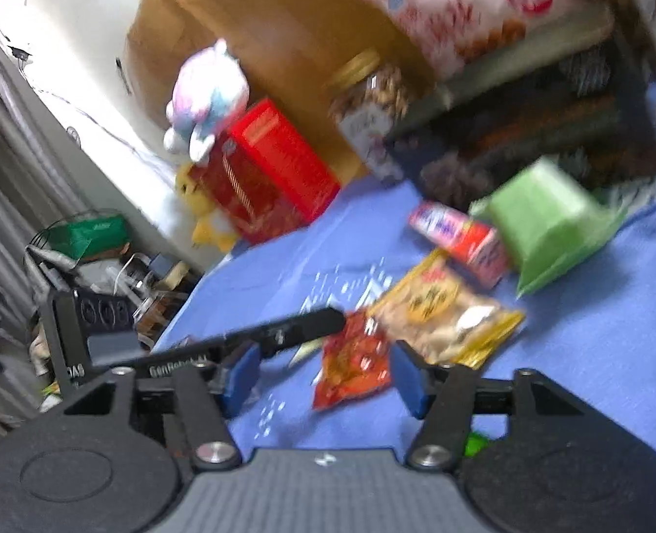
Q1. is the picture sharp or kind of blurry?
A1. it's kind of blurry, with soft edges and smeared small text.

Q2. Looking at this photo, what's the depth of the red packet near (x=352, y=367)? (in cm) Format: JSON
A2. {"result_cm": 21.6}

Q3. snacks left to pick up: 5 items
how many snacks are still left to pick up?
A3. there are 5 items left to pick up.

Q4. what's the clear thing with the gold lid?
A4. it's a jar that looks full of nuts.

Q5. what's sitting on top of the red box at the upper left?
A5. a pastel plush toy

